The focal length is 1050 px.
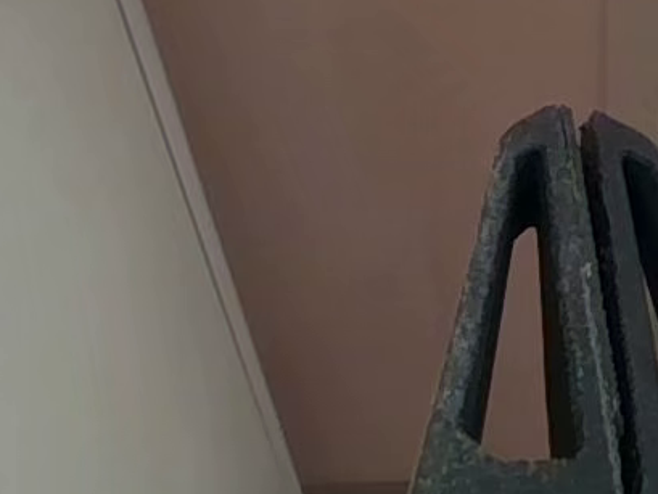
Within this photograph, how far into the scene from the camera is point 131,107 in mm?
619

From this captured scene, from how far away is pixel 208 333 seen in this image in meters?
0.71

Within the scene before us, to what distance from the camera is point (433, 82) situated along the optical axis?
701mm

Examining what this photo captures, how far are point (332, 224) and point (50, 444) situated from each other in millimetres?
341

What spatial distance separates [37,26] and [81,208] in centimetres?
9.1

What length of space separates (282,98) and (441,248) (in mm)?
172

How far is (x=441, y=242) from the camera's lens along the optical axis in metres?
0.79

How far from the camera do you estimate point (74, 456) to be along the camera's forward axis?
507mm

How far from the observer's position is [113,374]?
0.56 meters

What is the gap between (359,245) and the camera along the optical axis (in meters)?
0.80

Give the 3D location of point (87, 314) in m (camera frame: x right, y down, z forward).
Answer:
(-0.114, 0.032, 0.534)

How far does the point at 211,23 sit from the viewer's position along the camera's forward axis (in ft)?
2.21

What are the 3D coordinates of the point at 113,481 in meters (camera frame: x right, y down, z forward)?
(-0.103, 0.115, 0.542)

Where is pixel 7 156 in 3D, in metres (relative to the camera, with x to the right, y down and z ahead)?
(-0.137, -0.040, 0.475)

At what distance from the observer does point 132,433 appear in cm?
57.5
